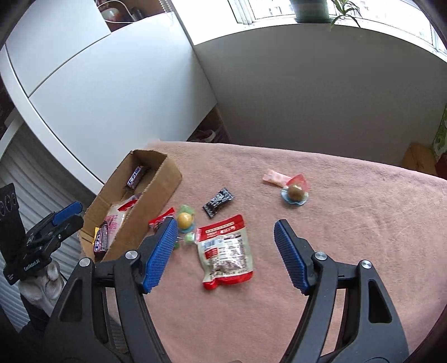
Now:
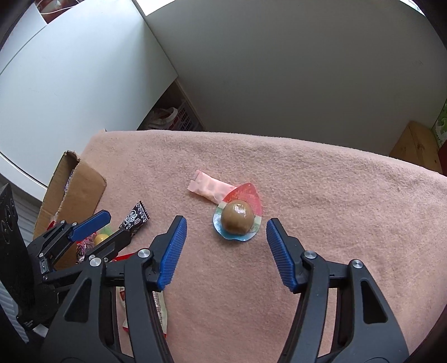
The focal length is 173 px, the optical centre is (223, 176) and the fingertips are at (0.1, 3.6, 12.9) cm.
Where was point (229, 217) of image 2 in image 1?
[293, 191]
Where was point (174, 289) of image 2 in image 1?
[255, 240]
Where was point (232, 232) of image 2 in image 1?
[295, 199]
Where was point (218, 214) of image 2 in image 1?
[284, 191]
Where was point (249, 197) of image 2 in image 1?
[300, 182]
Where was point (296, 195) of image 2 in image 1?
[325, 182]
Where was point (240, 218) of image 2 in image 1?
[299, 191]
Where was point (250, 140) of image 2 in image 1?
[297, 153]
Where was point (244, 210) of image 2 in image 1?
[300, 187]
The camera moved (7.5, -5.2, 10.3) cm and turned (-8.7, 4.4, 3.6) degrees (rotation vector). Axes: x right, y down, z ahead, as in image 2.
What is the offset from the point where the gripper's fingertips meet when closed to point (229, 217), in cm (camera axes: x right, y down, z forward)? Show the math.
Same point in image 1: (293, 191)
Lens distortion: small
Corrected for the turn = (293, 191) rotated by (8.7, -4.4, -3.6) degrees = (278, 161)
Shift in y = 161 - 217 = -56 px
Pixels from centre = 161 - 176 = -15 px
Depth = (focal length · move down - pixels from centre · move ahead) / shift = (173 · (-5.2) - (-15) · 10.3) / (-56) = (-899.6 - (-154.5)) / (-56) = -745.1 / (-56) = 13.3 cm
Right of the camera = (x - centre x) · depth / focal length = (229 - 223) · 13.3 / 173 = 0.5 cm
Down from the camera = (y - centre y) · depth / focal length = (217 - 176) · 13.3 / 173 = 3.2 cm
Offset = (right, down, depth) - fingertips = (0.5, 3.2, 13.3) - (0.1, 3.6, 12.9) = (0.4, -0.4, 0.4) cm
Between the fingers? yes
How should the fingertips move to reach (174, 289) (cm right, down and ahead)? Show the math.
Same point in image 1: (255, 240)
Lens distortion: too large to triangulate
Depth by eye ≈ 12.7 cm
Right of the camera ≈ -4.4 cm
Down from the camera ≈ 10.2 cm
Offset = (right, down, depth) - fingertips = (-4.4, 10.2, 12.7) - (0.1, 3.6, 12.9) = (-4.5, 6.6, -0.2) cm
Between the fingers? no
